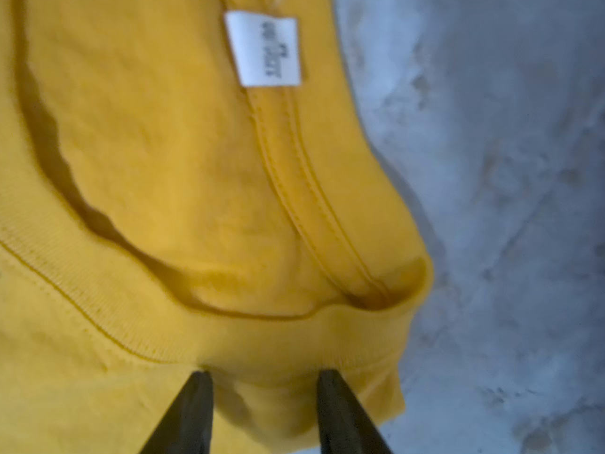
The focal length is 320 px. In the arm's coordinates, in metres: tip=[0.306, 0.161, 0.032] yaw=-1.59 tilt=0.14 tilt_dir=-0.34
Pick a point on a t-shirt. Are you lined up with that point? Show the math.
T-shirt: at (99, 223)
Going straight down, the gripper lands at: (267, 366)
Offset right in the picture ≈ -0.048 m
Offset up in the picture ≈ 0.045 m
Picture right, in the arm's axes = (cos(yaw), sin(yaw)) = (cos(-1.59), sin(-1.59)) = (-0.019, -1.000)
Picture up, in the arm's axes = (-sin(yaw), cos(yaw)) = (1.000, -0.019)
Move = offset right × picture right + offset up × picture up = -0.048 × (-0.019, -1.000) + 0.045 × (1.000, -0.019) = (0.046, 0.047) m
Target = tip + move = (0.306, 0.161) + (0.046, 0.047) = (0.352, 0.208) m
Distance to move = √(0.046² + 0.047²) = 0.066 m
Lined up (within 0.02 m)? 0.066 ≥ 0.02, so no
